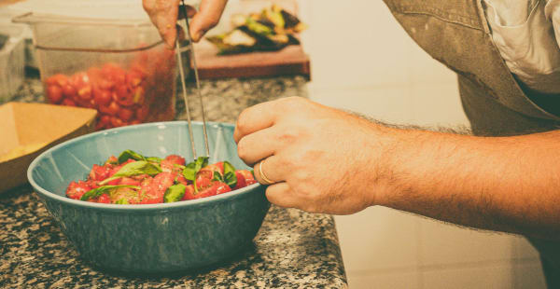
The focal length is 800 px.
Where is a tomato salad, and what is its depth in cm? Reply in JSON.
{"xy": [156, 180], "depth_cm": 72.1}
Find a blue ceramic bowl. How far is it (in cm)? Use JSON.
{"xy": [148, 222], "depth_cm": 66.3}
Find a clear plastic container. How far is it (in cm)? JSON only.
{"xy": [105, 67], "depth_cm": 99.5}
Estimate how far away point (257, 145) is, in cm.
69.5
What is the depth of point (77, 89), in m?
1.00
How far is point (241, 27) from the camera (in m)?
1.37
